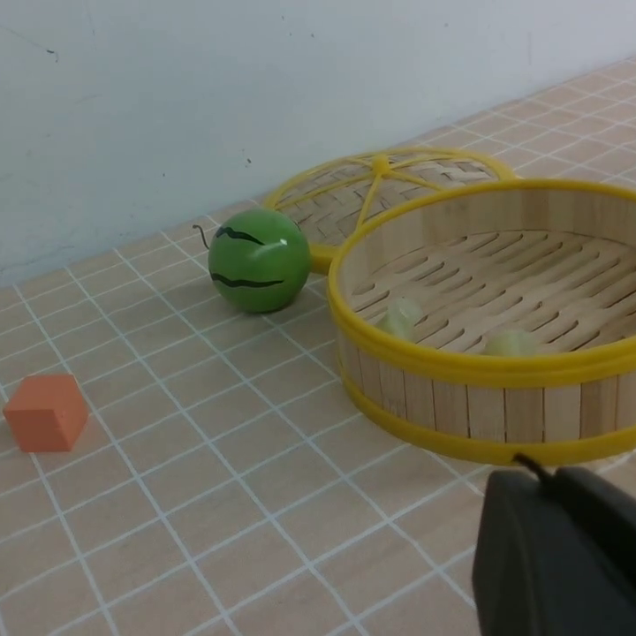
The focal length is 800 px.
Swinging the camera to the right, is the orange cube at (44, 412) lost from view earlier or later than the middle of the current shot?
earlier

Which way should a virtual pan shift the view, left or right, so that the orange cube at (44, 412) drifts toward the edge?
right

